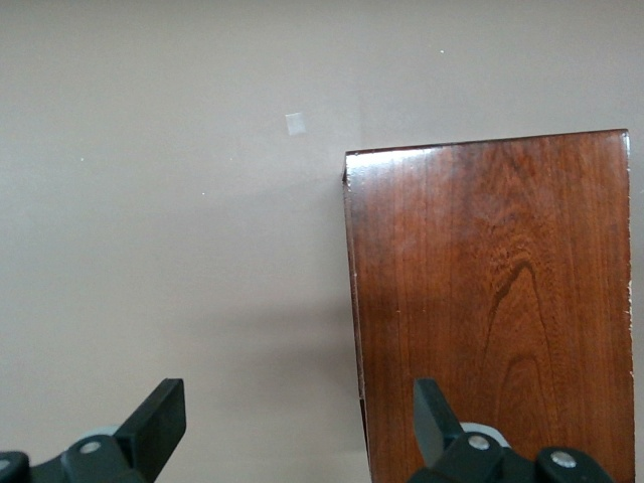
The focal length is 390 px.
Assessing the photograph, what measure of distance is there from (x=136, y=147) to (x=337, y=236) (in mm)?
313

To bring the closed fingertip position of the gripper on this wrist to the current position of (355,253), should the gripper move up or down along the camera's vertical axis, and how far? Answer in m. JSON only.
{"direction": "up", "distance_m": 0.056}

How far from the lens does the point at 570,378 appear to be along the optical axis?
0.366 meters

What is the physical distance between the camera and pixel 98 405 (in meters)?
0.582

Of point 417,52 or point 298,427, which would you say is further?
point 298,427

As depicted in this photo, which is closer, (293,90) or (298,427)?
(293,90)

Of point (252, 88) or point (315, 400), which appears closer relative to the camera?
point (252, 88)

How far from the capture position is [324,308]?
56.9 centimetres

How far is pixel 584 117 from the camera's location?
0.545 meters

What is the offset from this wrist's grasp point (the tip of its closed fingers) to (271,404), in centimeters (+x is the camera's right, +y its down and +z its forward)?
(-7.0, 17.4, 41.7)

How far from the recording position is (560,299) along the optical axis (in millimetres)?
359

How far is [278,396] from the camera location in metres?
0.580

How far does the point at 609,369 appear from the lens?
366mm

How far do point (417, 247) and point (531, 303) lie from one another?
120mm

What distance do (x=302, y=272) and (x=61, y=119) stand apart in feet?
1.327

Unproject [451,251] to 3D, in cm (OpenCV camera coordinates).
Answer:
(11.5, 0.5, 35.5)

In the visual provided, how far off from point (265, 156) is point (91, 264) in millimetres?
299

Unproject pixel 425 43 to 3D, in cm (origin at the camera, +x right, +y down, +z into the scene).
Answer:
(13.9, -28.1, 53.8)

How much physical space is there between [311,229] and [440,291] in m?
0.246

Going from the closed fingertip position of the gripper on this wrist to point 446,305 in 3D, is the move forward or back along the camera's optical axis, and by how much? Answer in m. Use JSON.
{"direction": "forward", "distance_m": 0.195}

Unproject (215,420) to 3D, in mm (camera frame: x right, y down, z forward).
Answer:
(-164, 262, 584)

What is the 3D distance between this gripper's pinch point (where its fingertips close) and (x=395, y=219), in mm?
220

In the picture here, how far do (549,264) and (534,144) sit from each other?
0.110 metres

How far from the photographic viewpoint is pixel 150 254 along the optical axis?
564 mm

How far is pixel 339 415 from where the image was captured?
22.93 inches
